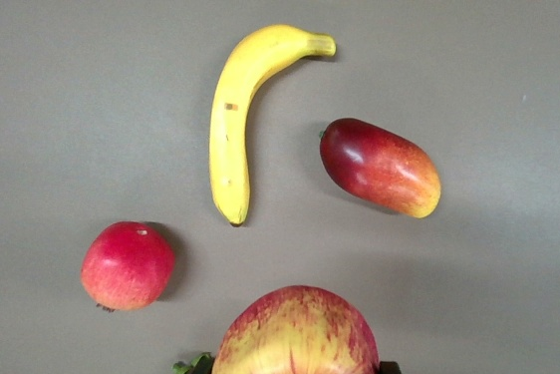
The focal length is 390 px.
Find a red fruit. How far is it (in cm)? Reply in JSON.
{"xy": [130, 259], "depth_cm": 32.5}
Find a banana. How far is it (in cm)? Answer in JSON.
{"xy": [271, 49], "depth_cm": 33.3}
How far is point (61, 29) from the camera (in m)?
0.35
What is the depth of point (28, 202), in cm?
37.7
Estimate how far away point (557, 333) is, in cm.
41.6
